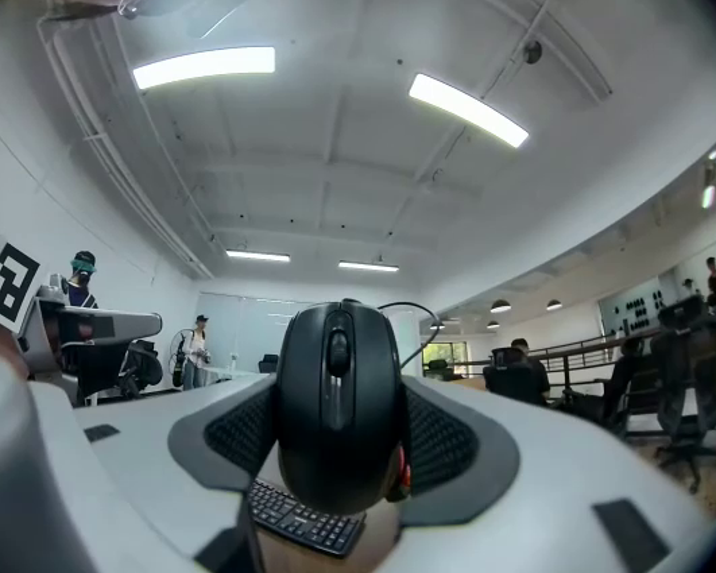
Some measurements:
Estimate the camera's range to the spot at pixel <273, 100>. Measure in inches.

69.6 in or so.

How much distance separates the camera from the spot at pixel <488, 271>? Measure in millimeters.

That's 3165 mm.

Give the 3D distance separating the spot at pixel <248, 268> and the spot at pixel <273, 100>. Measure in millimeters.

They're about 3753 mm apart.

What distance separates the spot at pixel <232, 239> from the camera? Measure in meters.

It's about 4.216 m away.

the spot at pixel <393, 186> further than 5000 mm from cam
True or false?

false

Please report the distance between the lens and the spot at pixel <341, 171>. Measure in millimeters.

I'd estimate 2798 mm.

